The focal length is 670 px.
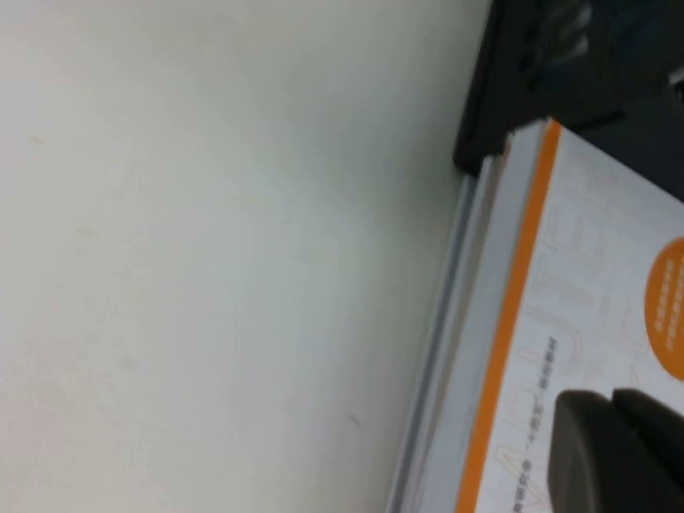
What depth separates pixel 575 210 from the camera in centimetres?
23.3

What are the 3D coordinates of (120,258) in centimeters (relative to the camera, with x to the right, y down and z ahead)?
(-7.2, 0.1, 21.9)

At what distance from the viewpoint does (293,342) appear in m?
0.244

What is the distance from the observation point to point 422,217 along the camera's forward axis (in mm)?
279

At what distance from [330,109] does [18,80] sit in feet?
0.361

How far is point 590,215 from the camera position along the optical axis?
0.236m

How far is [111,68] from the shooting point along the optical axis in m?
0.226

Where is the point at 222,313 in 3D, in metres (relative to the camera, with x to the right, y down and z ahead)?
(-0.041, 0.020, 0.232)

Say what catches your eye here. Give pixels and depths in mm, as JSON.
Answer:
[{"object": "book stand", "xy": [547, 68], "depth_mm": 243}]

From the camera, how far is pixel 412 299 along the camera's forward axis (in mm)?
271

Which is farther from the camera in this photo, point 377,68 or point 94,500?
point 377,68

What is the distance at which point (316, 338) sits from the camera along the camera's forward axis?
0.248 meters

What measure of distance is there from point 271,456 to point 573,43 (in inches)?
7.03

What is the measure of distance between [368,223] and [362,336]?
0.045 metres

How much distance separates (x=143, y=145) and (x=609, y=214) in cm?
16.5

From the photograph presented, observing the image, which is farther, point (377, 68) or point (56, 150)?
point (377, 68)

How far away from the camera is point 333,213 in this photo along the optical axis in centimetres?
25.9

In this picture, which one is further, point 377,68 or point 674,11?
point 377,68
